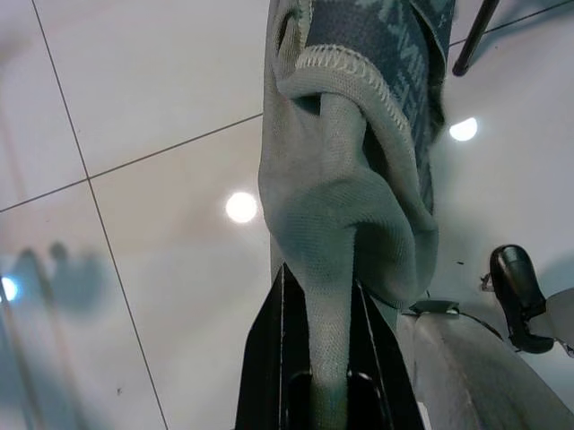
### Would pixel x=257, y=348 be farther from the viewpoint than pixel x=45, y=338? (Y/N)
N

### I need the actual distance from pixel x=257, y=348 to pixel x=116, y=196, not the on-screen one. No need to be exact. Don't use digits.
eight hundred forty-six millimetres

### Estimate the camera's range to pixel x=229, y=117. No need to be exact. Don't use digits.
seven hundred seventy-five millimetres

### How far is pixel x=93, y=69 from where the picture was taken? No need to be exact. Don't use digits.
eight hundred forty-two millimetres

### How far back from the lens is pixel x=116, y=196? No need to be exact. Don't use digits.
eight hundred twenty-three millimetres

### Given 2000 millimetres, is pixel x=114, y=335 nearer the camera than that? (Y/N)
Y

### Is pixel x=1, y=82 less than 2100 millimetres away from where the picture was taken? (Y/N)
Y

